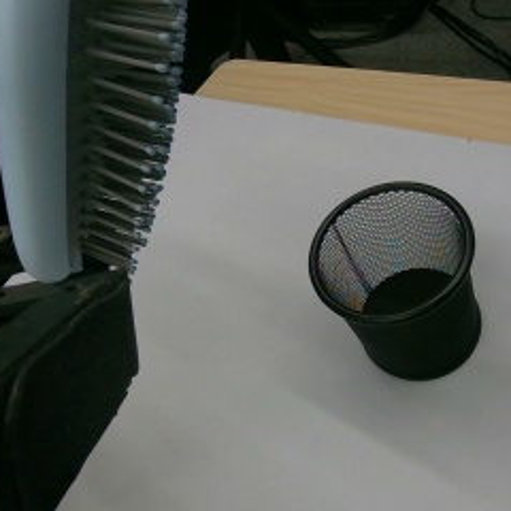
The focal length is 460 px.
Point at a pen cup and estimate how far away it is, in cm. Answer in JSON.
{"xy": [390, 258], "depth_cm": 32.7}
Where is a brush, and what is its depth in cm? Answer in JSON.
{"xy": [84, 54], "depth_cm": 10.6}
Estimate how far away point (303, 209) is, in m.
0.421
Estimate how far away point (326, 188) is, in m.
0.426
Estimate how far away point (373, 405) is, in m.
0.304
